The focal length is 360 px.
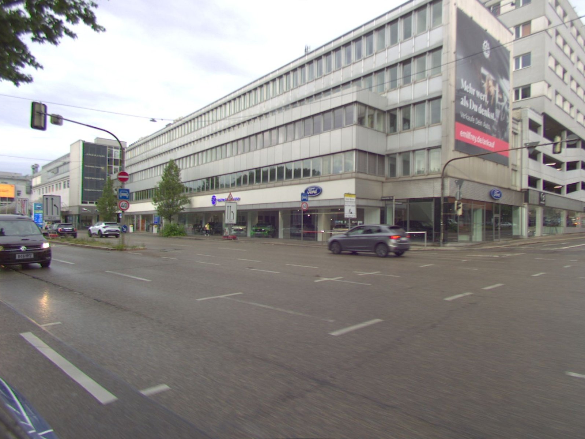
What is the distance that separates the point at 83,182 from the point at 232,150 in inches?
2152

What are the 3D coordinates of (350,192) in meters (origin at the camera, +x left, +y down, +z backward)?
(-4.35, -1.93, -27.27)

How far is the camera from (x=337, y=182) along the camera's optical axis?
28316 millimetres

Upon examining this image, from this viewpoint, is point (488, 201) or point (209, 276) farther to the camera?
point (488, 201)

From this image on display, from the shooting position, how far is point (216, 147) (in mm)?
44070

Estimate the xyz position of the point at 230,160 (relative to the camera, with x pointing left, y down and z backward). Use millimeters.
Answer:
(7026, -6521, -41370)

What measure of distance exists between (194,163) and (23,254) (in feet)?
126

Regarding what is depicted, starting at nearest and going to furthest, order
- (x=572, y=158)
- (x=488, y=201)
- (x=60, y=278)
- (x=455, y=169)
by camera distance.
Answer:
(x=60, y=278), (x=455, y=169), (x=488, y=201), (x=572, y=158)

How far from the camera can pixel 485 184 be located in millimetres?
28475

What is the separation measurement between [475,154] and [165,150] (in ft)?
186

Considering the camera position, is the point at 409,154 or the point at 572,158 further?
the point at 572,158

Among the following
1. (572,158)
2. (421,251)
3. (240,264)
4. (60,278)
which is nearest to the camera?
(60,278)

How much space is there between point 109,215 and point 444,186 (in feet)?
206

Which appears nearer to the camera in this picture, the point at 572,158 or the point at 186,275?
the point at 186,275

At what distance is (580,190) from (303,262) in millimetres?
50302

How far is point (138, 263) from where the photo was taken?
536 inches

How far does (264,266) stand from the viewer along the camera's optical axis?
12.6 meters

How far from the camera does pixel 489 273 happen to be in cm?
1063

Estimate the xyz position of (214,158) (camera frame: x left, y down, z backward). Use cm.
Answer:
(944, -720, -4465)

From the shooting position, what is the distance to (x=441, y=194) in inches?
988

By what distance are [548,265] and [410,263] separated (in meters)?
4.77

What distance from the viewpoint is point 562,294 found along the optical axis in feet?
23.5

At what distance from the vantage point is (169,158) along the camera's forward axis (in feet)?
182
